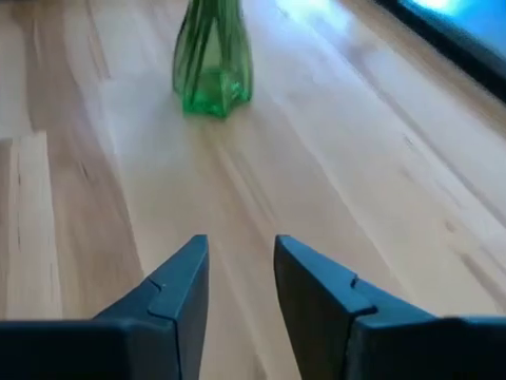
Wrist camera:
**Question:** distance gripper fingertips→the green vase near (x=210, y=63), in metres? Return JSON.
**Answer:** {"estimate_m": 0.172}

